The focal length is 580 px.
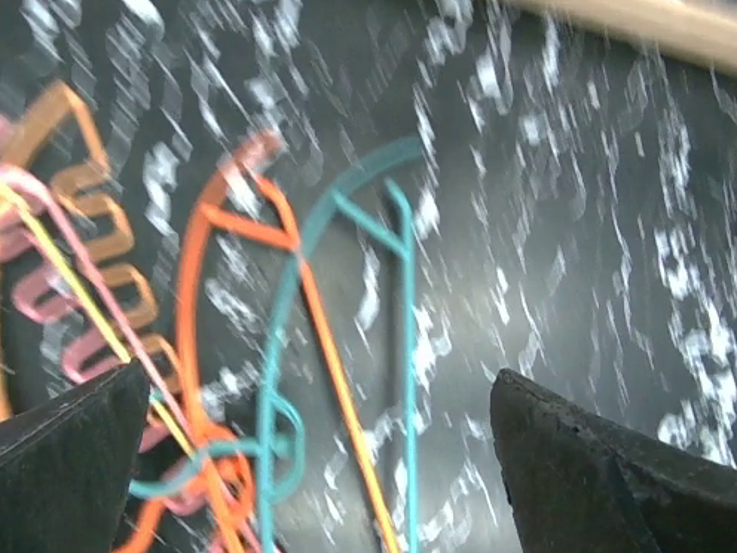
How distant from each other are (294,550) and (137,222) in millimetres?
233

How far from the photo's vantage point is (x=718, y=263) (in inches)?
17.40

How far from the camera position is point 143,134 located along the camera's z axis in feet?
1.220

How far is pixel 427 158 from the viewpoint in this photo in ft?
1.338

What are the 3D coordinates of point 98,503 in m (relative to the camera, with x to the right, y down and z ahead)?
(-0.055, 0.046, 0.113)

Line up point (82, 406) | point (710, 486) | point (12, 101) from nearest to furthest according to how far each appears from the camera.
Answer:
1. point (710, 486)
2. point (82, 406)
3. point (12, 101)

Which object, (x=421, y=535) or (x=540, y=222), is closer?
(x=421, y=535)

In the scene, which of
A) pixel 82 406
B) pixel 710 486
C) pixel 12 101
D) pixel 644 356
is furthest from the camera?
pixel 644 356

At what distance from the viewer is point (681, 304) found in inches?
17.03

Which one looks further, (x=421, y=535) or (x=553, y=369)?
(x=553, y=369)

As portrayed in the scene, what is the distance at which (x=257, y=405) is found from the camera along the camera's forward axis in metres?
0.366

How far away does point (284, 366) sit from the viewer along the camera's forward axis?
372mm

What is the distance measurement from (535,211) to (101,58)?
31.0 centimetres

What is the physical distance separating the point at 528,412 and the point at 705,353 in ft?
1.231

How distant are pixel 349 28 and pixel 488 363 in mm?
248

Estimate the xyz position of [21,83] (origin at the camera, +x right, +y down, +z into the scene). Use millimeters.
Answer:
(-223, -124, 360)

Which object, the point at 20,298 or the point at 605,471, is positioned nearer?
the point at 605,471

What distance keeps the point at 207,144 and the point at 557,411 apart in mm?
324

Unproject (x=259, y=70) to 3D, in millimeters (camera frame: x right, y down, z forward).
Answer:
(-74, -138, 392)

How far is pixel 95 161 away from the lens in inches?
14.26

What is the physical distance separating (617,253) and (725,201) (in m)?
0.097

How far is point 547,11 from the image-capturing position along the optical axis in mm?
439

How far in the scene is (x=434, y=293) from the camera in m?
0.398
